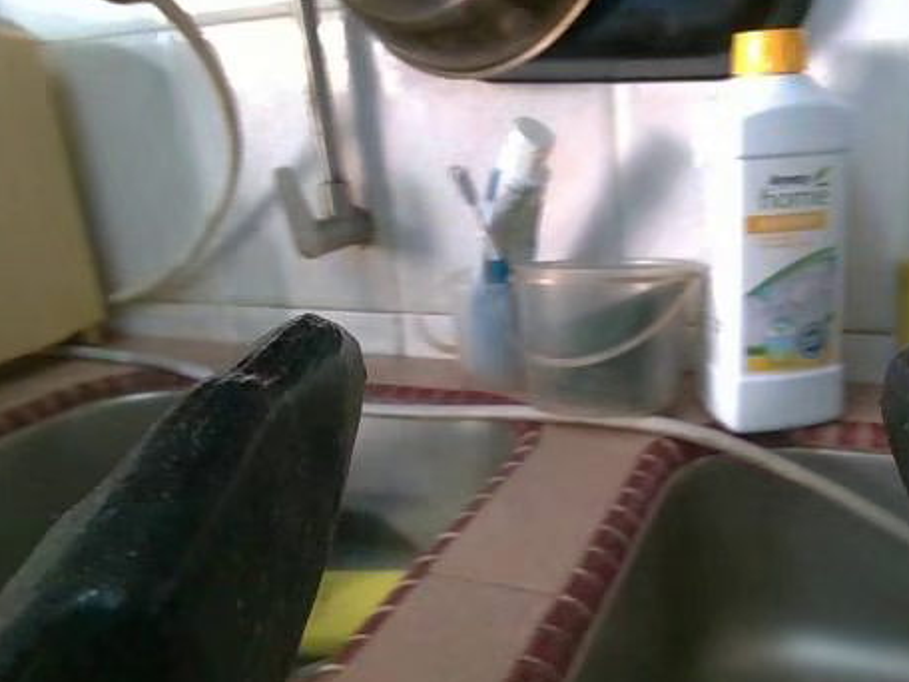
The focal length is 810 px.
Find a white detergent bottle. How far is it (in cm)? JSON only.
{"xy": [776, 176], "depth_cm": 42.6}
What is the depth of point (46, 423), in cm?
60.2
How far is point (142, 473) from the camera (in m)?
0.063
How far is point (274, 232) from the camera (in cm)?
67.1
